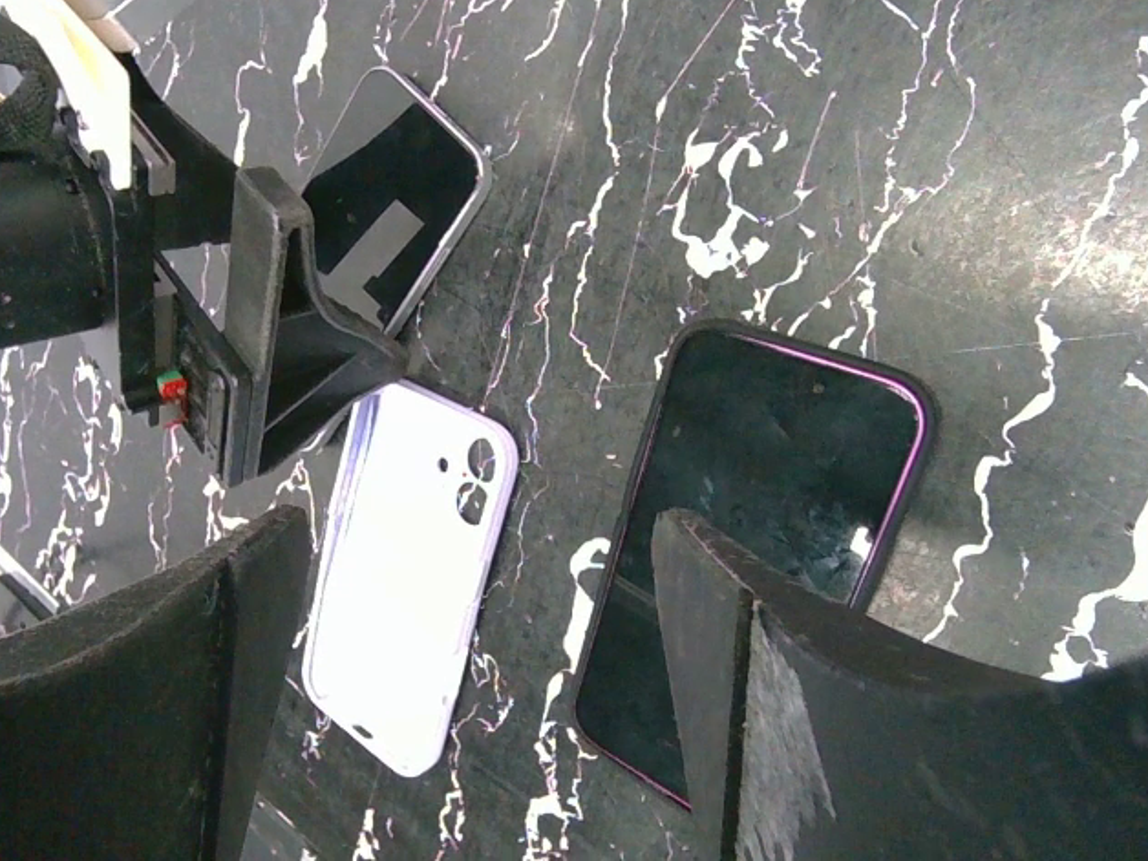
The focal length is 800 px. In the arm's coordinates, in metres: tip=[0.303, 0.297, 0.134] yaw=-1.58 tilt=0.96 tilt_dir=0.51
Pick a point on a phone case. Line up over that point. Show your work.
Phone case: at (907, 386)
Where the gripper would land: (694, 463)
Offset right in the picture: about 0.057 m
Offset up in the picture: about 0.024 m
Picture right, in the arm's axes = (cos(yaw), sin(yaw)) = (cos(-1.58), sin(-1.58)) = (-0.009, -1.000)
Picture up, in the arm's axes = (-sin(yaw), cos(yaw)) = (1.000, -0.009)
Move = offset right * picture right + offset up * picture up = 0.057 * (-0.009, -1.000) + 0.024 * (1.000, -0.009) = (0.023, -0.057) m
Target = tip + move = (0.303, 0.297) + (0.023, -0.057) = (0.326, 0.240) m
Length of the move = sqrt(0.023^2 + (-0.057)^2) = 0.061 m
Lined up before the move (within 0.02 m)? 0.061 >= 0.02, so no
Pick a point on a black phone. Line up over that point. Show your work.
Black phone: at (395, 189)
Where the gripper would land: (694, 463)
Offset right in the picture: about -0.119 m
Offset up in the picture: about 0.095 m
Picture right, in the arm's axes = (cos(yaw), sin(yaw)) = (cos(-1.58), sin(-1.58)) = (-0.009, -1.000)
Picture up, in the arm's axes = (-sin(yaw), cos(yaw)) = (1.000, -0.009)
Move = offset right * picture right + offset up * picture up = -0.119 * (-0.009, -1.000) + 0.095 * (1.000, -0.009) = (0.096, 0.118) m
Target = tip + move = (0.303, 0.297) + (0.096, 0.118) = (0.399, 0.415) m
Length of the move = sqrt(0.096^2 + 0.118^2) = 0.152 m
Lined up before the move (within 0.02 m)? 0.152 >= 0.02, so no
